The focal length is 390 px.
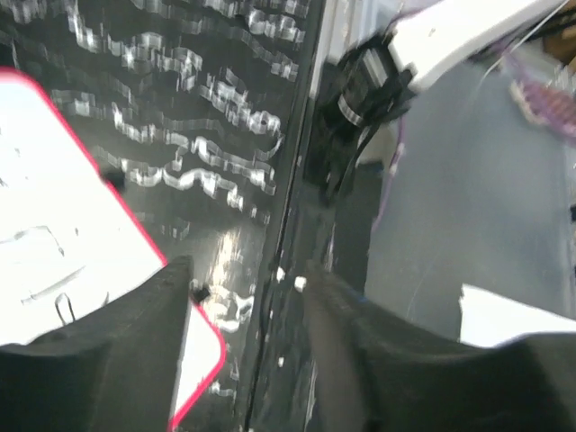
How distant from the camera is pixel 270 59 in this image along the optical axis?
53.4cm

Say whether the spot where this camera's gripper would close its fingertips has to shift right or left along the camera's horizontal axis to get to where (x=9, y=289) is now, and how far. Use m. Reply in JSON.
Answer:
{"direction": "left", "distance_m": 0.179}

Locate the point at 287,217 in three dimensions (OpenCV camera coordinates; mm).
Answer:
(-2, 2, 479)

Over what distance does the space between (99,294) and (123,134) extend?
0.647 feet

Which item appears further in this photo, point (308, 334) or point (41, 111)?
point (308, 334)

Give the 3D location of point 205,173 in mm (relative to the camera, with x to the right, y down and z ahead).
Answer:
(-97, -50, 449)

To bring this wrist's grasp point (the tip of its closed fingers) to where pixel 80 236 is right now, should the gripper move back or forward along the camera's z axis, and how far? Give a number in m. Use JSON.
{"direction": "forward", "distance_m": 0.170}

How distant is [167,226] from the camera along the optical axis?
1.359 ft

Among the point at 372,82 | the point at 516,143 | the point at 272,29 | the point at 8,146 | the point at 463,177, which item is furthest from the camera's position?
the point at 516,143

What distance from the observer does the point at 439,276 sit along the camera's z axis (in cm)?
55.0

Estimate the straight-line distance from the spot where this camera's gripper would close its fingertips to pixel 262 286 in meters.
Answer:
0.30

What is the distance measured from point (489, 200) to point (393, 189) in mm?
182

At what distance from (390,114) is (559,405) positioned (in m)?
0.43

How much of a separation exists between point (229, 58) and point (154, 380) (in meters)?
0.49

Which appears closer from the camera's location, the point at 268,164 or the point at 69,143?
the point at 69,143

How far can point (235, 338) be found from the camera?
412 mm

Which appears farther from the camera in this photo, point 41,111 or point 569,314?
point 569,314

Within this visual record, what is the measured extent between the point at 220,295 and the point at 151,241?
96mm

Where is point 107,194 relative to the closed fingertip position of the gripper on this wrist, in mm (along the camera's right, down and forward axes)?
(-159, -40, 215)

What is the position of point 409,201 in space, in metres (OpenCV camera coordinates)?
(0.169, -0.021, 0.565)

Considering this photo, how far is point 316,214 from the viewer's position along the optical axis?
496 millimetres

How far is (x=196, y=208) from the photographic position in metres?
0.43

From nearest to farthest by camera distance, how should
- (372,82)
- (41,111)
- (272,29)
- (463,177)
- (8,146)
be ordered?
(8,146) < (41,111) < (372,82) < (272,29) < (463,177)

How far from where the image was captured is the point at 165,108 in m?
0.45

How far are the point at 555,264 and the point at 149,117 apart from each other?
654 mm

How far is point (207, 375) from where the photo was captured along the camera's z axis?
13.42 inches

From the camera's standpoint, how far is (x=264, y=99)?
0.51 metres
